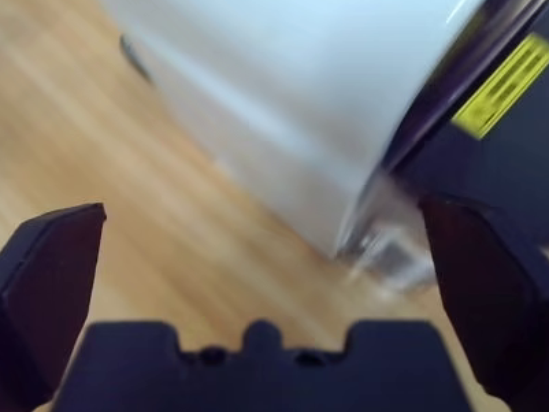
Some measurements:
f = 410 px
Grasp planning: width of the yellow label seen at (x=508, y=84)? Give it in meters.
0.013 meters.
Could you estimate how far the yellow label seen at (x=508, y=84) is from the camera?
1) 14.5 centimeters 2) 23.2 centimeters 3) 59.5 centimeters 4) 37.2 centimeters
1
